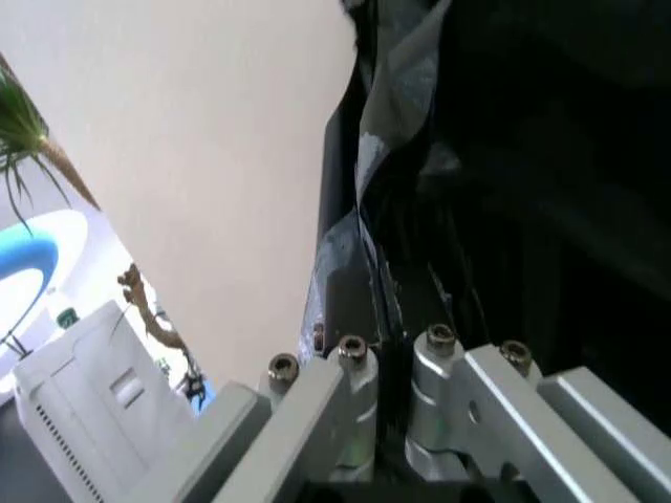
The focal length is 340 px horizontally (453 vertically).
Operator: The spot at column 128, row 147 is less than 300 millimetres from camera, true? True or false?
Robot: false
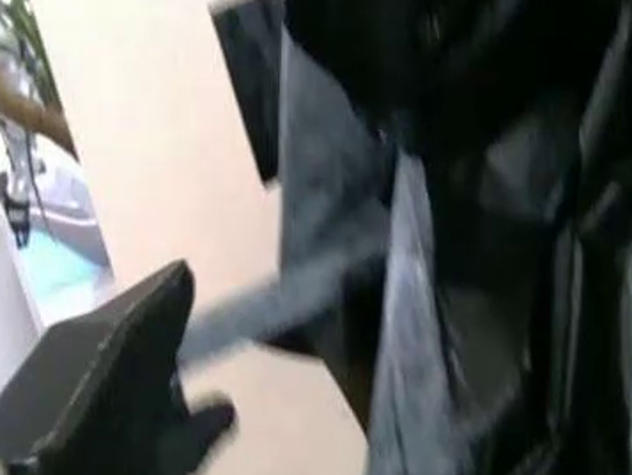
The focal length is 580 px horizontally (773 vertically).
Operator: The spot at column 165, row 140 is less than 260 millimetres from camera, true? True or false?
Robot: false
